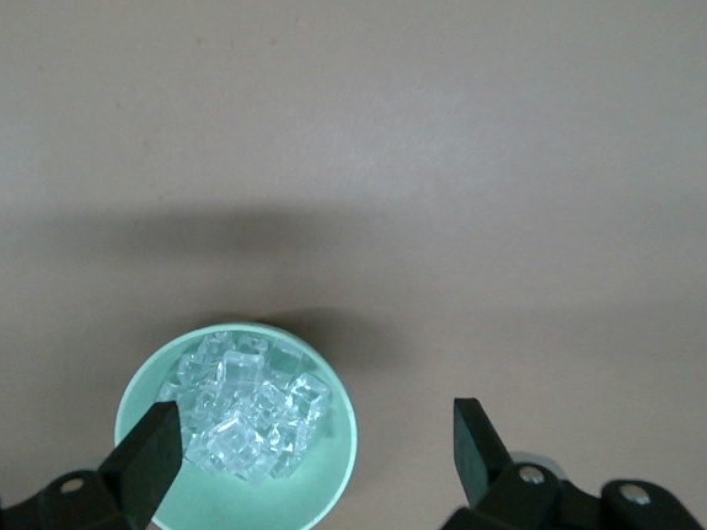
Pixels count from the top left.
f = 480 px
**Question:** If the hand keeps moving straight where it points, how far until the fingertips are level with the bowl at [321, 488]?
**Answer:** That'd be 0.11 metres.

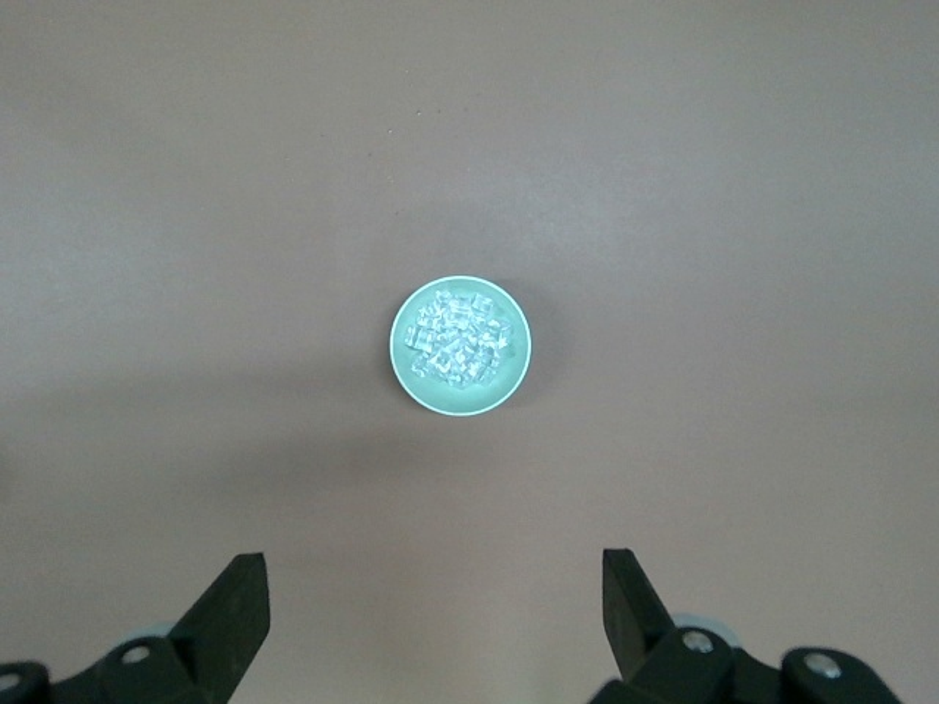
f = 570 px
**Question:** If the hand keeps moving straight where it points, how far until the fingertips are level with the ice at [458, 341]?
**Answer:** That'd be 0.41 metres.

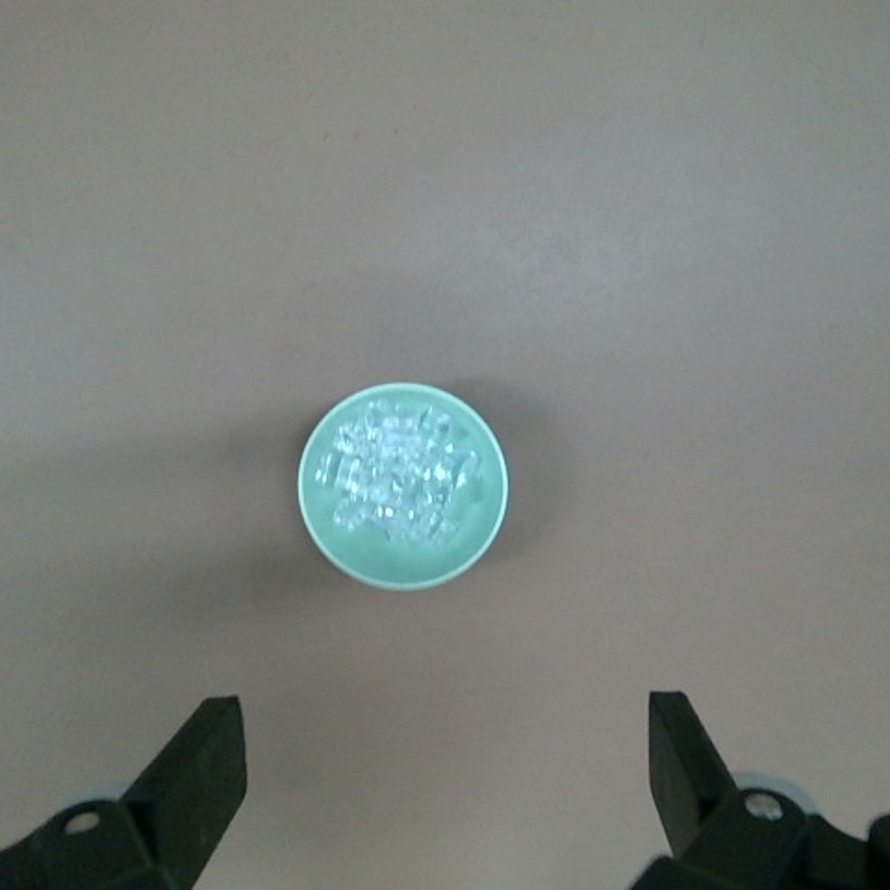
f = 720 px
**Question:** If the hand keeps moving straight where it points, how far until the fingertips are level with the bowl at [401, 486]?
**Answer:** That'd be 0.33 metres.

